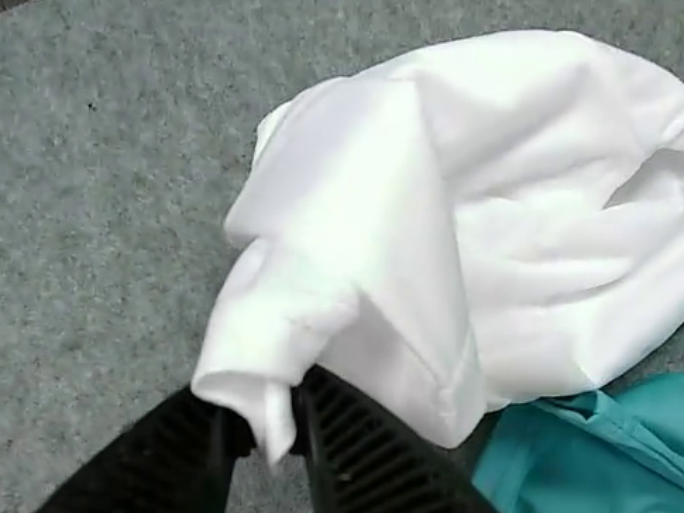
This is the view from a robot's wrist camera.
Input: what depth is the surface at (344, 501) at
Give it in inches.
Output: 3.6 inches
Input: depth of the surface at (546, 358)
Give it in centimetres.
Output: 21.9 centimetres
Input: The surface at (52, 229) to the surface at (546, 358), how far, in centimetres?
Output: 23.0 centimetres
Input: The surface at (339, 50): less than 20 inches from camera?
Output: yes
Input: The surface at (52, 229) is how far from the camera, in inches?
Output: 12.0 inches
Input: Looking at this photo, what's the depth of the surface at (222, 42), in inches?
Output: 12.7 inches
